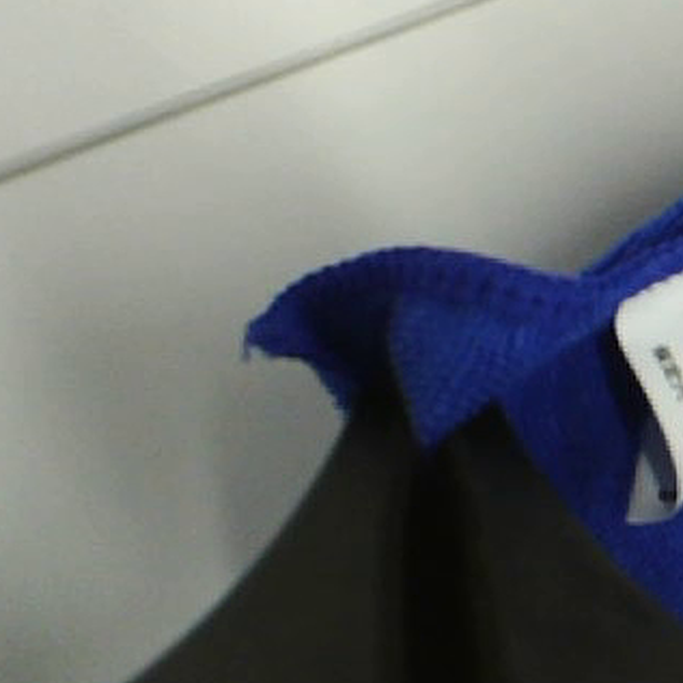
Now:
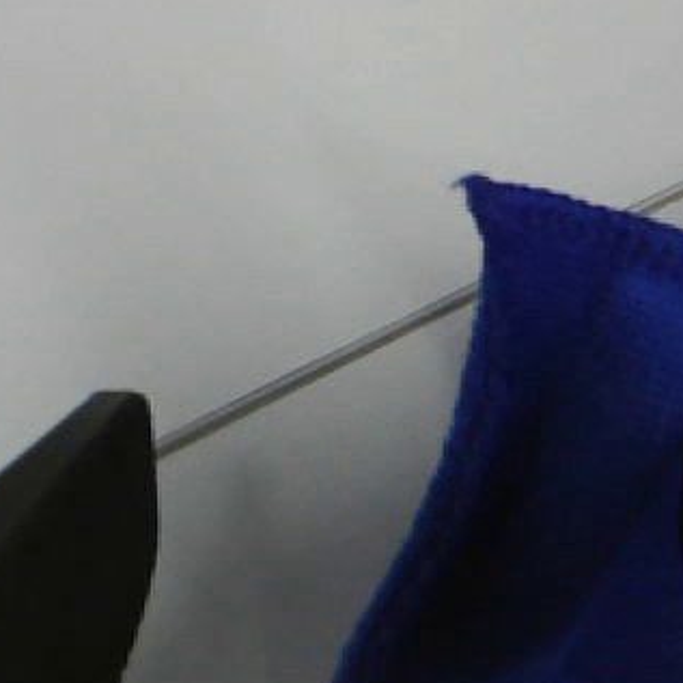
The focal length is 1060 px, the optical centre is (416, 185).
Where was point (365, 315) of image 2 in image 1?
[312, 31]
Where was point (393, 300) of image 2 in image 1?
[340, 20]
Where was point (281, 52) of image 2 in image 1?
out of view
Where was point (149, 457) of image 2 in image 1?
on the gripper
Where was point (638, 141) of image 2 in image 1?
out of view
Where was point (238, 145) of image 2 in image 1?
out of view
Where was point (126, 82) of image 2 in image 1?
out of view
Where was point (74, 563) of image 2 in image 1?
on the gripper
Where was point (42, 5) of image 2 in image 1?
out of view
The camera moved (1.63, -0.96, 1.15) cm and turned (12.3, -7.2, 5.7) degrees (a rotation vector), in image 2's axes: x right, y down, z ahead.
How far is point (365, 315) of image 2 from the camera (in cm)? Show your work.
Match in image 1: (312, 31)
Lens distortion: small
Corrected for the turn = (312, 31) rotated by (-12.3, 7.2, -5.7) degrees = (443, 264)
Parallax in x = 443 - 365 = 78 px
Pixels from centre = 443 - 416 = 27 px
Depth = (focal length * move right - pixels from centre * move ahead) / parallax = (1060 * 1.63 - 27 * 1.15) / 78 = (1727.8 - 31.05) / 78 = 1696.75 / 78 = 21.8 cm
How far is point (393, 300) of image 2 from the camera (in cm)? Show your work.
Match in image 1: (340, 20)
Lens distortion: small
Corrected for the turn = (340, 20) rotated by (-12.3, 7.2, -5.7) degrees = (469, 251)
Parallax in x = 469 - 393 = 76 px
Pixels from centre = 469 - 416 = 53 px
Depth = (focal length * move right - pixels from centre * move ahead) / parallax = (1060 * 1.63 - 53 * 1.15) / 76 = (1727.8 - 60.95) / 76 = 1666.85 / 76 = 21.9 cm
